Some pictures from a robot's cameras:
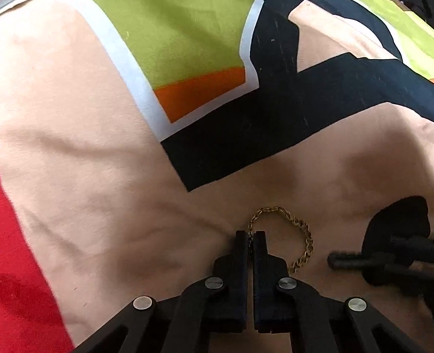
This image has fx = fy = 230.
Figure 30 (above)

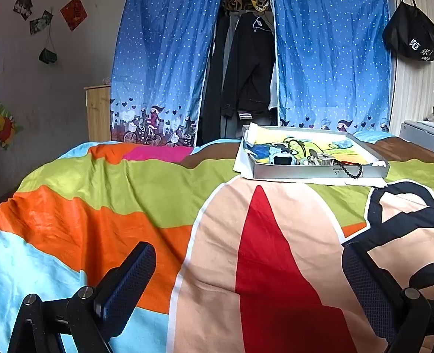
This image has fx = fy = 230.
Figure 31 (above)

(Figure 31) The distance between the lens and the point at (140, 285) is 91 mm.
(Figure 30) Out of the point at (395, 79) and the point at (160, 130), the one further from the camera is the point at (395, 79).
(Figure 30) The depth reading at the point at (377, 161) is 147 mm.
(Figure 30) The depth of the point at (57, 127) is 108 mm.
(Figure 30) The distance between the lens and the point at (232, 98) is 127 mm.
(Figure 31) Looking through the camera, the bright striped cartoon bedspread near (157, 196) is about 456 mm away.
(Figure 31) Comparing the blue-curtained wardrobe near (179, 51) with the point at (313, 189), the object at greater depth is the blue-curtained wardrobe near (179, 51).
